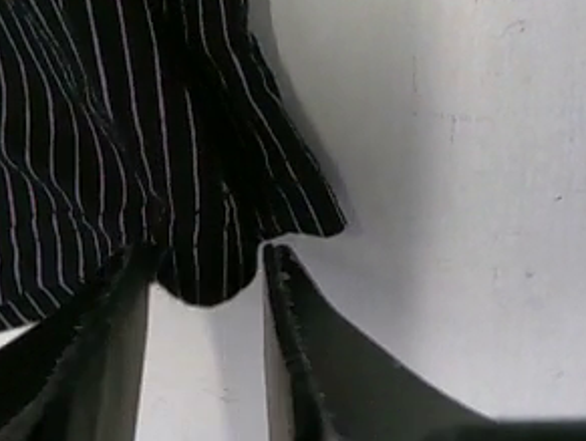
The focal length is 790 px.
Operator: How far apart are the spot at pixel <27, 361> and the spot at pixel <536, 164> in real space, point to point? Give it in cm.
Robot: Best guess: 9.8 cm.
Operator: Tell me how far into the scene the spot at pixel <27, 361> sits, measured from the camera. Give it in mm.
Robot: 90 mm from the camera.
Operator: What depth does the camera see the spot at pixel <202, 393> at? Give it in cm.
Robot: Close to 18.9 cm.
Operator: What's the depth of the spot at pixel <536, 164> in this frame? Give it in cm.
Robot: I'd estimate 14.7 cm.
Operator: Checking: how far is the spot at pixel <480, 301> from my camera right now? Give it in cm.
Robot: I'd say 16.2 cm.
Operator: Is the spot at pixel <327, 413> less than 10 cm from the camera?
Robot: yes
